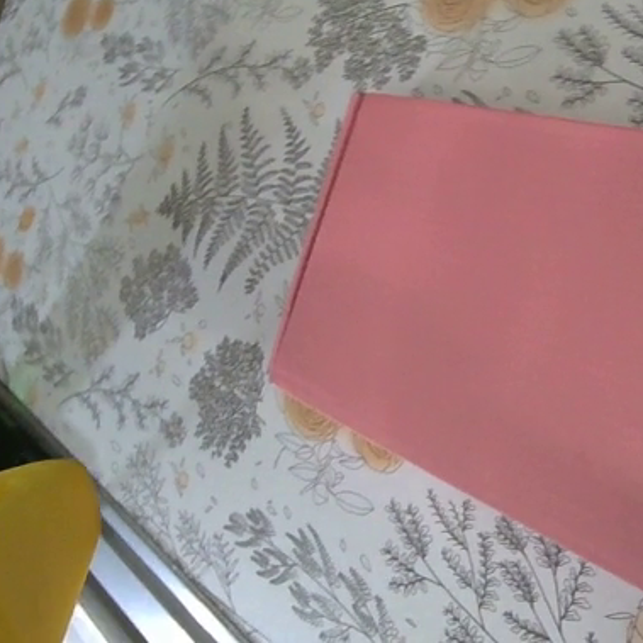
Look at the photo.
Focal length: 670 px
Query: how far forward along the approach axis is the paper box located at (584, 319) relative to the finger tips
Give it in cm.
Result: 10.8 cm
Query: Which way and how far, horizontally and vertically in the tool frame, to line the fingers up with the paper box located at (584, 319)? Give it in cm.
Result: Right: 5.2 cm; down: 4.0 cm
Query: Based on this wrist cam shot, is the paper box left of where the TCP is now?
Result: No
